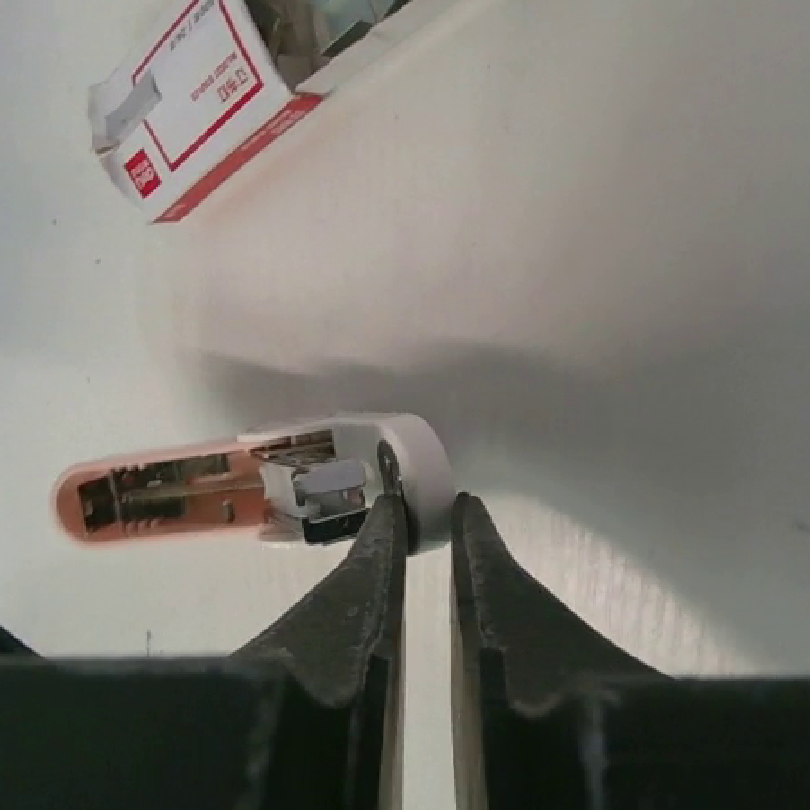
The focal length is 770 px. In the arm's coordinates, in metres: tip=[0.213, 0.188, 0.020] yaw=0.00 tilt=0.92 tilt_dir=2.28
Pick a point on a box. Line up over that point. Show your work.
Box: pixel (236, 61)
Going straight down, the gripper lands at: (489, 485)
Offset right in the image ≈ -0.059 m
Offset up in the image ≈ 0.089 m
Image right, in the arm's axes = (cos(yaw), sin(yaw)) = (cos(0.00), sin(0.00)) = (1.000, 0.000)
Image up, in the arm's axes = (-sin(yaw), cos(yaw)) = (0.000, 1.000)
Move = offset right × image right + offset up × image up = -0.059 × (1.000, 0.000) + 0.089 × (0.000, 1.000) = (-0.059, 0.089) m
New position = tip + move = (0.213, 0.188) + (-0.059, 0.089) = (0.154, 0.277) m
Length of the move = √((-0.059)² + 0.089²) = 0.107 m
Lined up before moving (within 0.02 m)? 0.107 ≥ 0.02, so no
